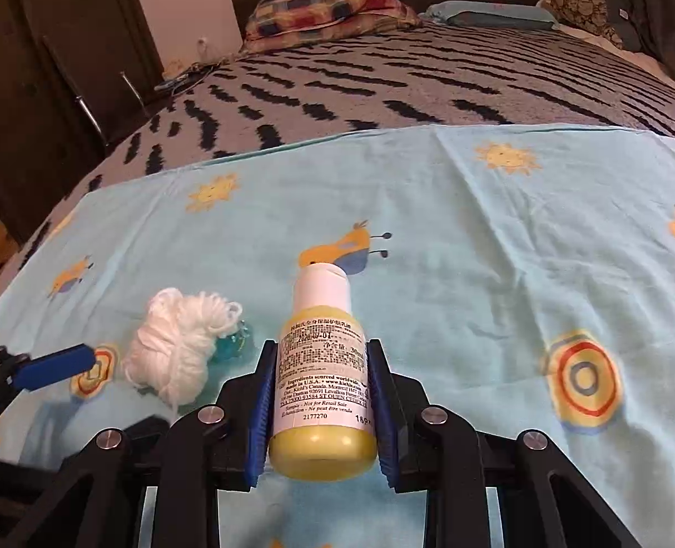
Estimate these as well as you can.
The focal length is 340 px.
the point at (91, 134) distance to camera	1.064 metres
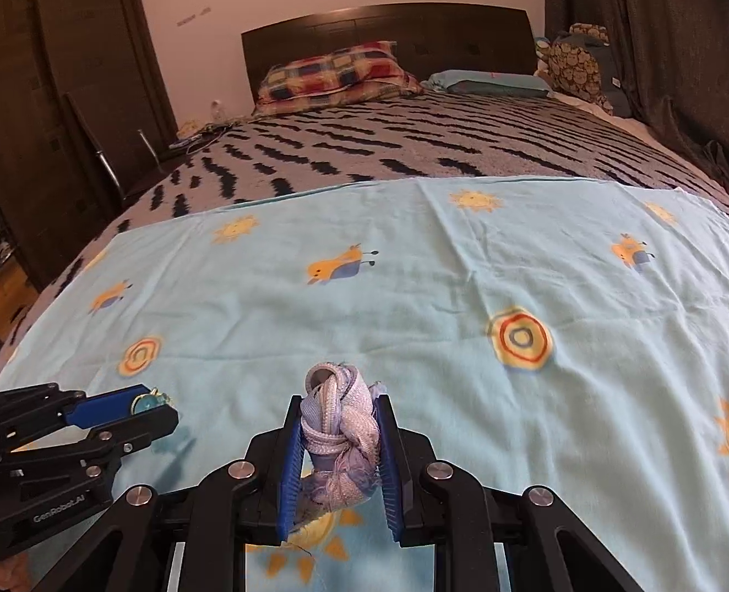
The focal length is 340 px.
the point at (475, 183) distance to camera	0.394 metres
